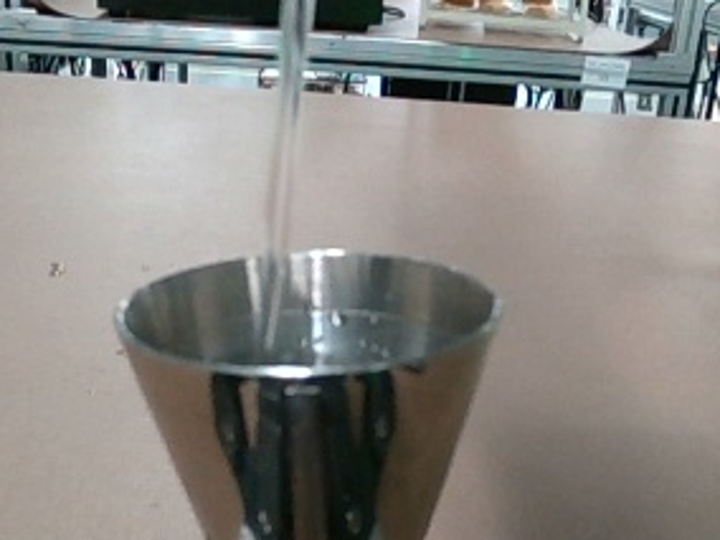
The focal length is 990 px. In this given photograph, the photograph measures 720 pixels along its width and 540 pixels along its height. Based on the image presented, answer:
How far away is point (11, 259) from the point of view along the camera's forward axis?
54.9 cm

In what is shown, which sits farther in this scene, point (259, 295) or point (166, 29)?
point (166, 29)

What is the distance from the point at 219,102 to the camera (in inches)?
39.97

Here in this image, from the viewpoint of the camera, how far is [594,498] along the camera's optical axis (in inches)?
13.98

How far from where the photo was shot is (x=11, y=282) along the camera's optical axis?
20.33 inches

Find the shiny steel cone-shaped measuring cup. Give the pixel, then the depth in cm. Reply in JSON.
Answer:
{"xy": [308, 442], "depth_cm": 10.6}

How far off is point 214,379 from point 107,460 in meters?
0.27

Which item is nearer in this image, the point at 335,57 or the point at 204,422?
the point at 204,422

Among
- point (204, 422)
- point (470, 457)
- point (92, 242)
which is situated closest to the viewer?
point (204, 422)

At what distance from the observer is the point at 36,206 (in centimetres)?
64.4

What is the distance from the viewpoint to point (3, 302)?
490 millimetres

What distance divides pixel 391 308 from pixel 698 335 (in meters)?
0.41

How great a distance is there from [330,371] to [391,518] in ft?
0.08

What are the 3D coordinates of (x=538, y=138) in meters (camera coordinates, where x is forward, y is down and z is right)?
(0.964, -0.128, 0.175)

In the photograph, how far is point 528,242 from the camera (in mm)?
646

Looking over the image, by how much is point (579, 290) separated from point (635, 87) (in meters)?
1.27

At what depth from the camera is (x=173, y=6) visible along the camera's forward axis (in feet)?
5.49

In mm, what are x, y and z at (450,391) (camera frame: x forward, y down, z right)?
(111, 14, 10)
